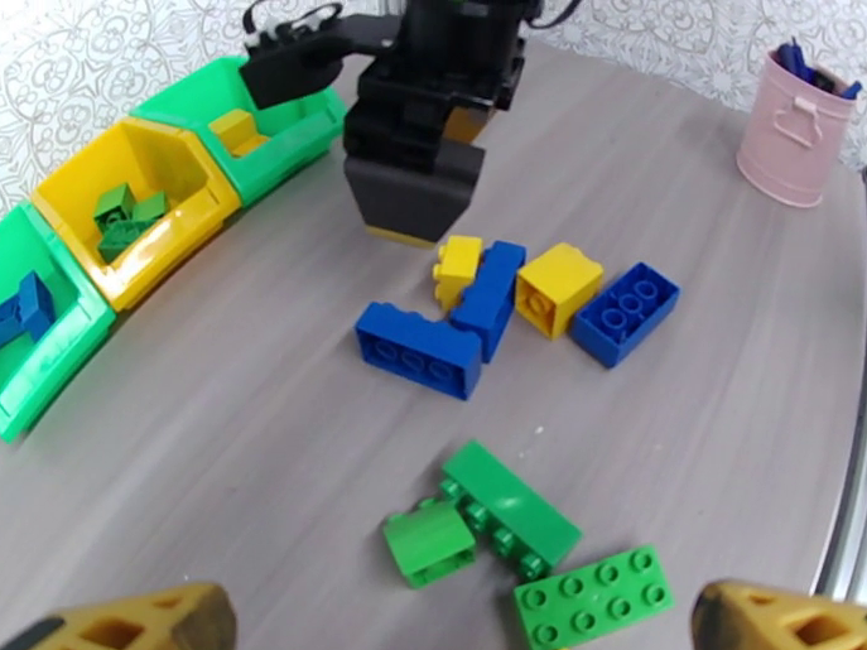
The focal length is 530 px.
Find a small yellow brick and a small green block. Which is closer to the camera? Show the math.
Small yellow brick: pixel (458, 263), depth ~ 29.0 cm
Small green block: pixel (428, 543), depth ~ 20.5 cm
Comparison: 20.5 < 29.0
Closer: small green block
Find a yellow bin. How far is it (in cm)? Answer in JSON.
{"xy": [169, 258], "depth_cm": 31.4}
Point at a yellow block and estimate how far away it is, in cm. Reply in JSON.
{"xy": [558, 288], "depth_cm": 27.7}
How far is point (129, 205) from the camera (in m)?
0.37
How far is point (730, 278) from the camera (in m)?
0.32
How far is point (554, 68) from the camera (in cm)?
50.6
